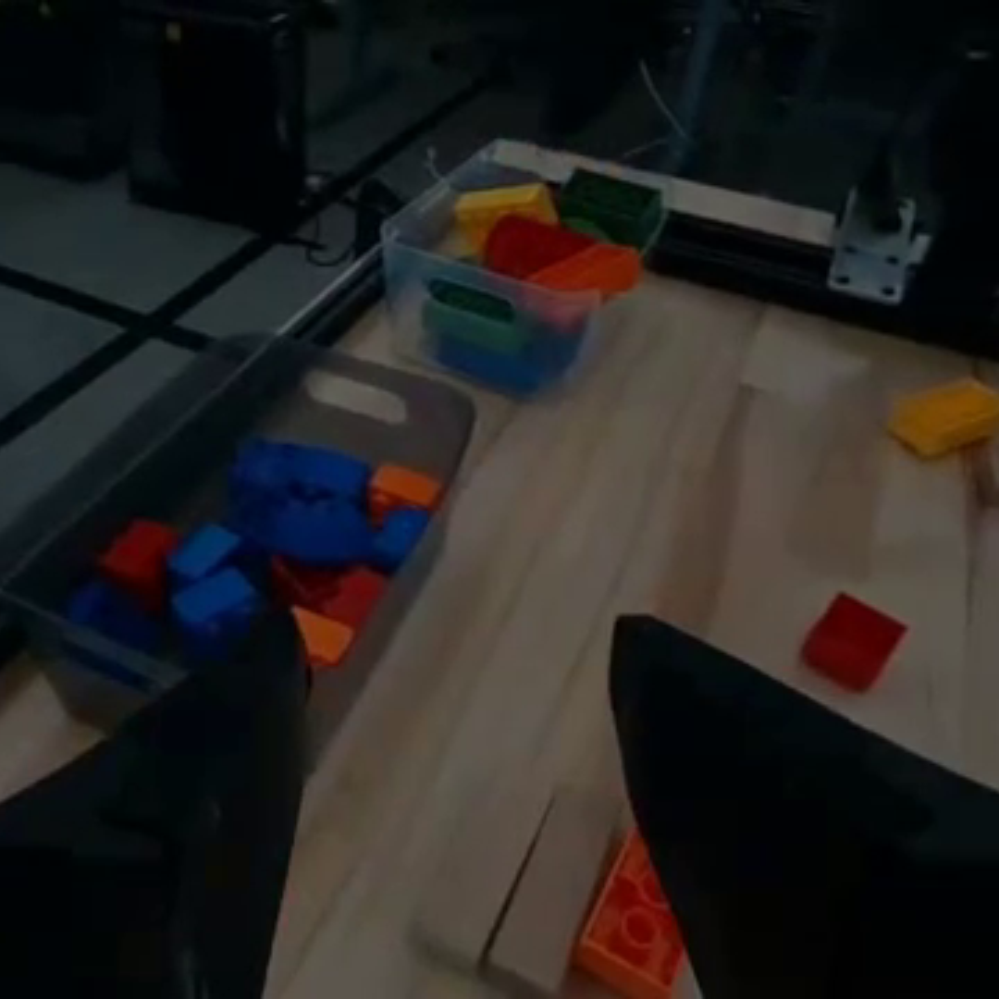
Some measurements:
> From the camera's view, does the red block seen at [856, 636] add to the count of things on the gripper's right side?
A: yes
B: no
A: yes
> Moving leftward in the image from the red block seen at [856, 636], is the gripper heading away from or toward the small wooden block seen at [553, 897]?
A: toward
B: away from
A: toward
